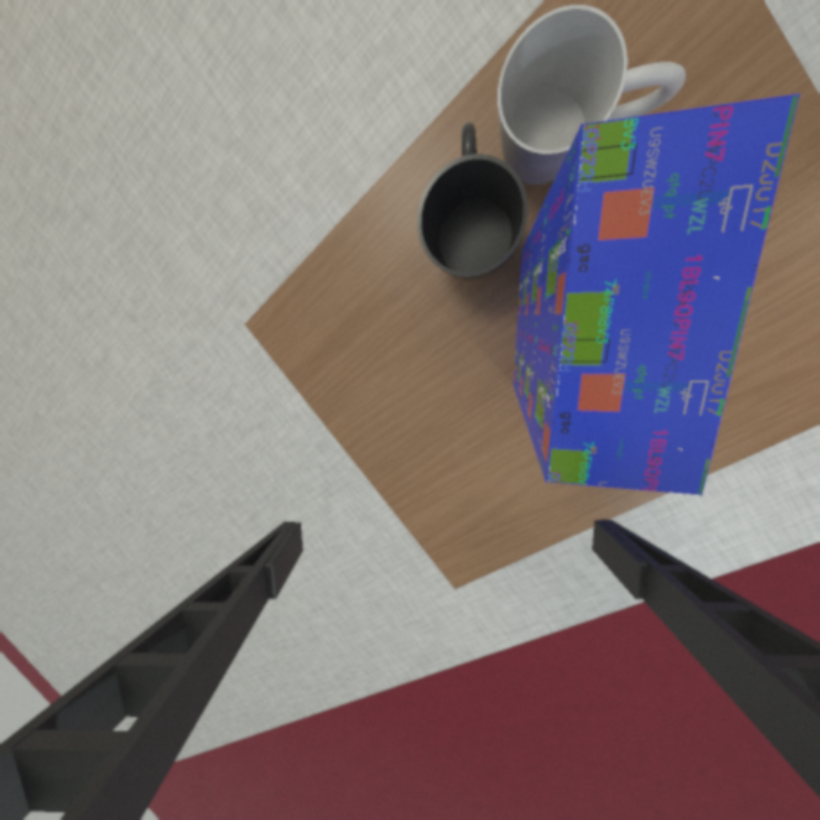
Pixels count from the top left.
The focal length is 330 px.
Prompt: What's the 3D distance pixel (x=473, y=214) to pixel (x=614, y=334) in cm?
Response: approx. 22.6cm

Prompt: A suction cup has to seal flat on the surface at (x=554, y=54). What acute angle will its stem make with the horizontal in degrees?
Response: approx. 4°

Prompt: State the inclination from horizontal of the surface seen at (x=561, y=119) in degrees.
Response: approx. 0°

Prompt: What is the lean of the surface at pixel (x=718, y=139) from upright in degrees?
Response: approx. 90°

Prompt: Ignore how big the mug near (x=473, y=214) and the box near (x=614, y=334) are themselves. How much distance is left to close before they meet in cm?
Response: approx. 0.4cm

